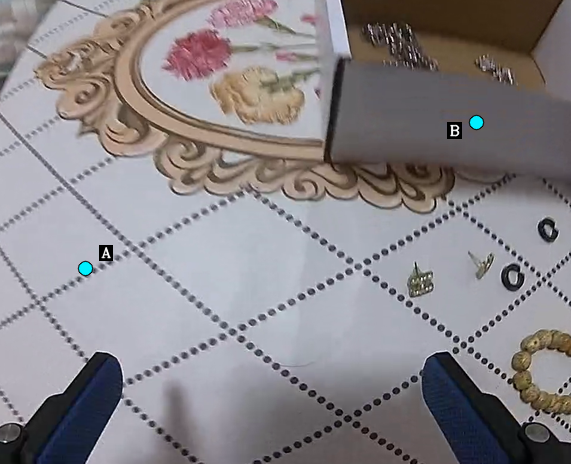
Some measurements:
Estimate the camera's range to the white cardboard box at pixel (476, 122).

That's 14.0 cm.

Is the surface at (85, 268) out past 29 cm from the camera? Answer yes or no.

No.

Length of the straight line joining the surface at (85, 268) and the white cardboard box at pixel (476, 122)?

Somewhere around 19.5 cm.

